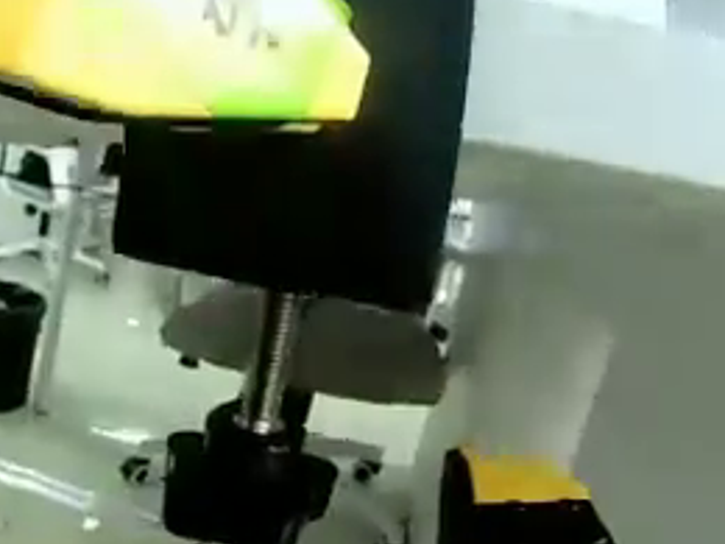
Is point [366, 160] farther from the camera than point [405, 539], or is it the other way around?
My answer is point [405, 539].
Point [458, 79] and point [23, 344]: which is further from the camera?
Point [23, 344] is the more distant one.
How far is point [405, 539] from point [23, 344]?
It comes to 96.8 centimeters.
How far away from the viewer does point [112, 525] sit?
Looks like 95.8 centimeters.
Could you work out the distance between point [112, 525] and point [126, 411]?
Estimated: 50.5 centimeters.
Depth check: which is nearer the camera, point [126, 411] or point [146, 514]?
That's point [146, 514].
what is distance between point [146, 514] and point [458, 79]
Straight line: 113.6 centimeters.
